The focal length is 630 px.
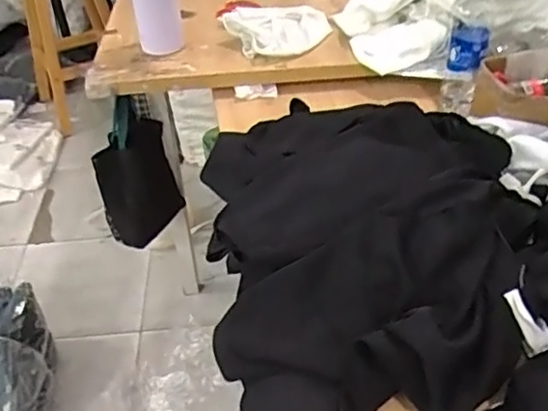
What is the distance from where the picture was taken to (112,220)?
141.5cm

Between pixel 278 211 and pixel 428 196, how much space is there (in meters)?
0.19

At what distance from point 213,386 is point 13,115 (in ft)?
4.87

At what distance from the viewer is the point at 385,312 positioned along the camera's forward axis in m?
0.64

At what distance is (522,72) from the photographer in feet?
3.24

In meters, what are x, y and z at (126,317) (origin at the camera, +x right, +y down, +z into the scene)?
(-0.397, 0.303, 1.677)

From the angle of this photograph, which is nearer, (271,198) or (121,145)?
(271,198)

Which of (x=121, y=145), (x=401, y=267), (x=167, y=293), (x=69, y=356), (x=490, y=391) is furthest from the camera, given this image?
(x=167, y=293)

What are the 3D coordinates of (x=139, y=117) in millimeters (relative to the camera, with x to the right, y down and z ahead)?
(-288, -189, 1346)

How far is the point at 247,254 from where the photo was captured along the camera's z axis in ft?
2.46

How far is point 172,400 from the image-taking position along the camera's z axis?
50.91 inches

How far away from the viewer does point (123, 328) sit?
65.22 inches

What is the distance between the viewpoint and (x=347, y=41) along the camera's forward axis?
1.16 m

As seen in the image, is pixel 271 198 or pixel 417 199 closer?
pixel 417 199

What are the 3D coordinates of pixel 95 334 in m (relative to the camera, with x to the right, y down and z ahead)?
(-0.476, 0.345, 1.662)

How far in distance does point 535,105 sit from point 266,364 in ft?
1.77

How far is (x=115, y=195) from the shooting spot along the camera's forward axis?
54.42 inches

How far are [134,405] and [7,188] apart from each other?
3.295ft

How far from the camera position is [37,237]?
192.6 cm

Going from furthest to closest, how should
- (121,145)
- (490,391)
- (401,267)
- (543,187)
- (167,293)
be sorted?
(167,293)
(121,145)
(543,187)
(401,267)
(490,391)

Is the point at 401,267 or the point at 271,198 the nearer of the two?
the point at 401,267

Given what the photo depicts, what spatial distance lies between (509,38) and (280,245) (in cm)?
61.4

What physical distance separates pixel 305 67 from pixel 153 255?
0.90 metres
